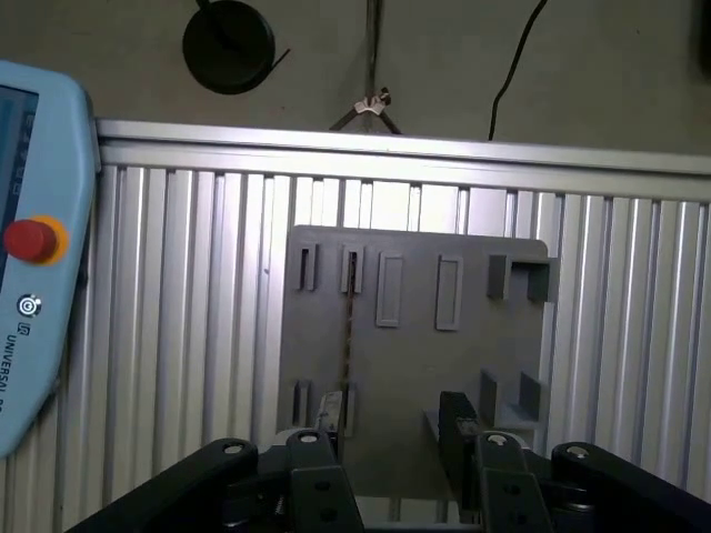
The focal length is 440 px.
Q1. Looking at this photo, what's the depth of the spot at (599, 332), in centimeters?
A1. The camera is 35.9 cm from the spot at (599, 332).

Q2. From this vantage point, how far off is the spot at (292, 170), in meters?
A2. Roughly 0.352 m from the viewpoint.

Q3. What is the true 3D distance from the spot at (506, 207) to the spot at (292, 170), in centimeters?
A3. It's about 17.6 cm.

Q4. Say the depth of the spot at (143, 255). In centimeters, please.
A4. Roughly 35.5 cm from the viewpoint.

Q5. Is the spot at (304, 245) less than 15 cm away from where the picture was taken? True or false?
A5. False

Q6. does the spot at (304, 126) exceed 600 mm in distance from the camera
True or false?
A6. True

